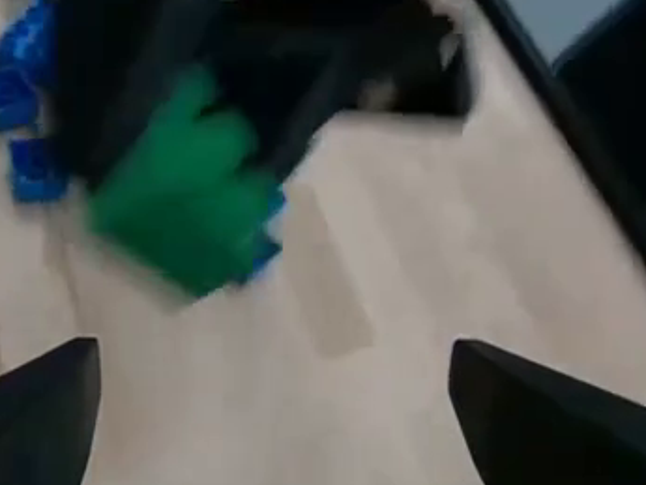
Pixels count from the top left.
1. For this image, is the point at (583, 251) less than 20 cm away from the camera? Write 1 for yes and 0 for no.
0
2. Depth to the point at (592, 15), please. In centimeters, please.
About 276.7 cm.
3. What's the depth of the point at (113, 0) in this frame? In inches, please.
Somewhere near 3.7 in.
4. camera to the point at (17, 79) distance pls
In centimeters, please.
It's about 36.4 cm away.
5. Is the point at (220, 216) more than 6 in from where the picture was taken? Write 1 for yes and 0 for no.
0
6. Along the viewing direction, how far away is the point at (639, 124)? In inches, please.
Depth: 63.8 in.
